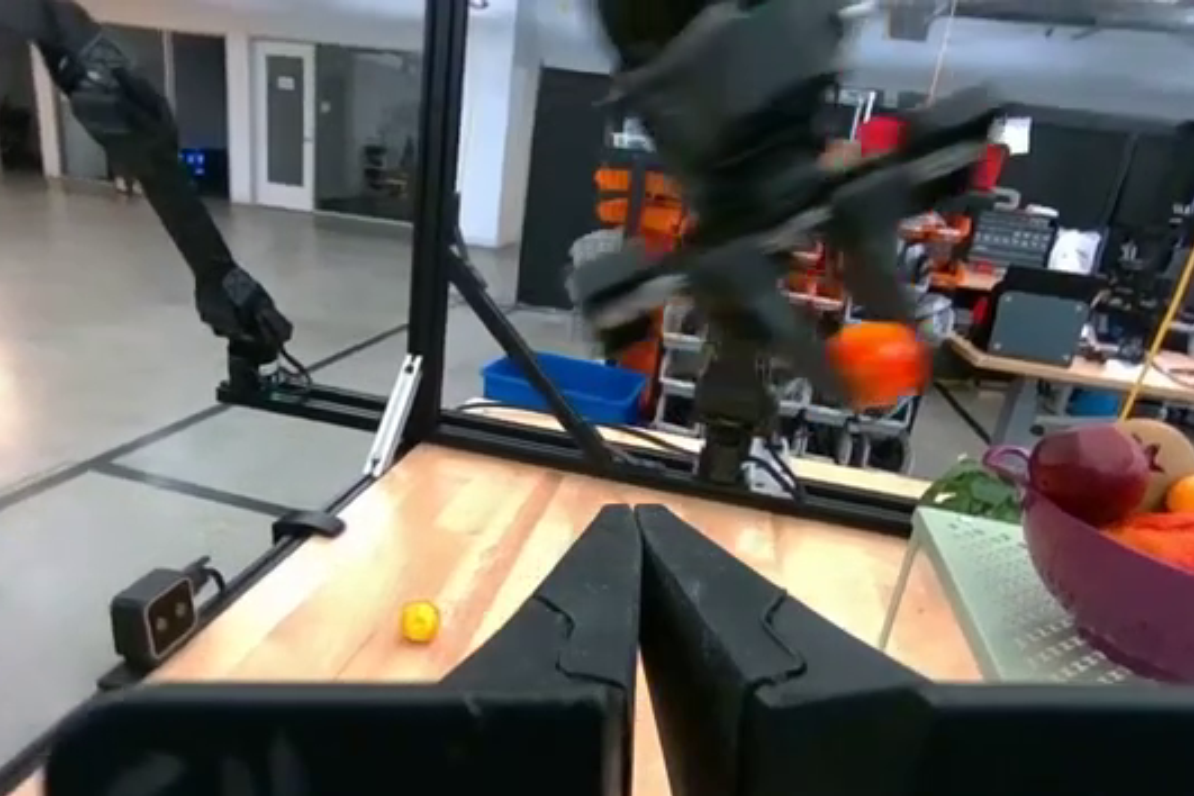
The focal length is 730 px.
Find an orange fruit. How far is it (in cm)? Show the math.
Pixel: (878, 351)
Edges: (862, 322), (900, 396)
Span in pixels = √((900 − 862)² + (396 − 322)²) = 83 px
Physical span ≈ 3.1 cm
Distance from the camera = focal length × physical span / span in pixels = 730 × 3.1 / 83 = 27.3 cm
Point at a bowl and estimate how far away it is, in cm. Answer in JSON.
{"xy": [1172, 621], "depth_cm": 30.0}
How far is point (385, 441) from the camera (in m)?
0.810
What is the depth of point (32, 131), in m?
5.134
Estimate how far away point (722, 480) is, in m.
0.828
